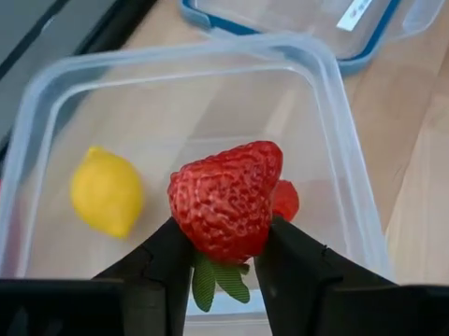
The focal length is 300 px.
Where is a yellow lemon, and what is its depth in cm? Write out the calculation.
Location: (108, 190)
Opposite edges: (73, 175), (141, 209)
Span in the image = √((141 − 73)² + (209 − 175)²) = 76 px
Actual span ≈ 4.3 cm
Distance from the camera = focal length × actual span ÷ span in the image = 300 × 4.3 ÷ 76 = 17.0 cm
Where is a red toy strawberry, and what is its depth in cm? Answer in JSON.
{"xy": [227, 198], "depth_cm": 7.3}
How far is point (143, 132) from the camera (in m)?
0.23
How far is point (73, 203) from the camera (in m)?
0.17
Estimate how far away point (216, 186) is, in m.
0.07
